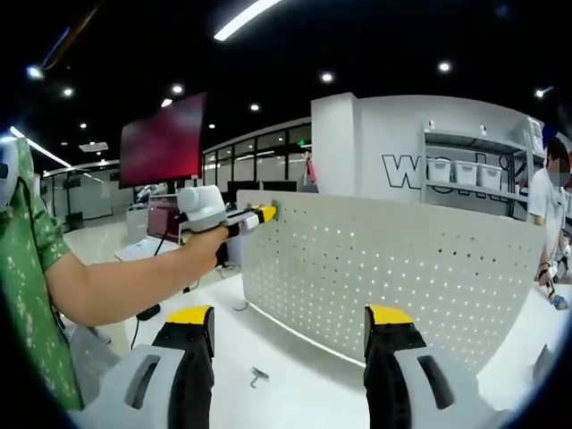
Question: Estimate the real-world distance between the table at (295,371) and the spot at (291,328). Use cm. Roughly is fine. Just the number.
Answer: 14

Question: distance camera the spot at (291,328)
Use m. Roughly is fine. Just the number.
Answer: 0.46

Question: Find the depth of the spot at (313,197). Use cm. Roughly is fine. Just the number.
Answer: 35

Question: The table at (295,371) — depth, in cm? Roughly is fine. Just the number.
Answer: 32

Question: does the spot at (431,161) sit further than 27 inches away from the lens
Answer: Yes

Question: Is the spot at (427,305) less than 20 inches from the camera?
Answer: Yes

